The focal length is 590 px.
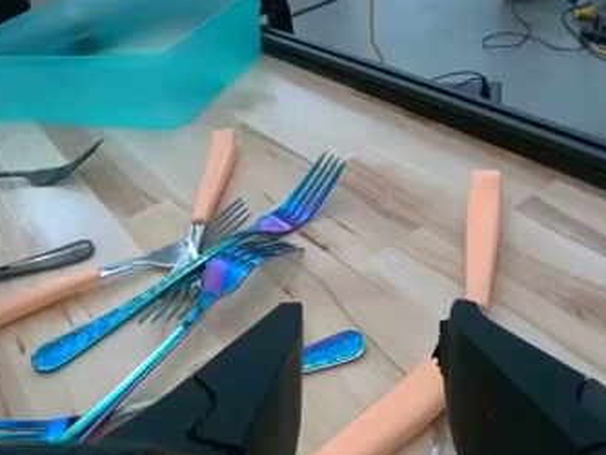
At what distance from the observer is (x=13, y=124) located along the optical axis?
56.0cm

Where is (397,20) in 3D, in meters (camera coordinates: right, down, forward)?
(0.546, -1.191, 3.393)

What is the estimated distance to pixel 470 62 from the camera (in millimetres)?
2785

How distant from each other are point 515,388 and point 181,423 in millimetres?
40

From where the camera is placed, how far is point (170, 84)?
468 millimetres

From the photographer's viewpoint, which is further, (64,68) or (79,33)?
(79,33)

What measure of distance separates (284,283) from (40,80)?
326 mm

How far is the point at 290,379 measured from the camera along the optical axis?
89 mm

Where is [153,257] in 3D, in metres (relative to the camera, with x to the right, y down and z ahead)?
(-0.088, 0.018, 0.349)

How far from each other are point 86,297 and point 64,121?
26.1cm

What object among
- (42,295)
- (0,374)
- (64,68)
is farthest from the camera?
(64,68)

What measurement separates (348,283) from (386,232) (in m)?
0.05

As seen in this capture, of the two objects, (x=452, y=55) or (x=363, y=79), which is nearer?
(x=363, y=79)

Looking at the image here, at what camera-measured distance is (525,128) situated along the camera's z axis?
382 millimetres

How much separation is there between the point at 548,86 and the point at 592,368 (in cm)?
249.3

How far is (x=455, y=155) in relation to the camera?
0.40m

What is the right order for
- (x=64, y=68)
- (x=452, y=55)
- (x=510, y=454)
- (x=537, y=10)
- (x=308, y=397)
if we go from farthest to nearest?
1. (x=537, y=10)
2. (x=452, y=55)
3. (x=64, y=68)
4. (x=308, y=397)
5. (x=510, y=454)

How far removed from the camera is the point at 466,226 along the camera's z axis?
0.32m

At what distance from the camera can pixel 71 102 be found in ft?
1.69

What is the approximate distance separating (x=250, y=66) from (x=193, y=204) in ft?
0.78

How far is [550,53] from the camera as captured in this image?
8.982 ft

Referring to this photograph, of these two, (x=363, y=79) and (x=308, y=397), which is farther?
(x=363, y=79)

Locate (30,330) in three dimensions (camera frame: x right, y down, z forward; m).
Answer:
(-0.147, 0.055, 0.318)
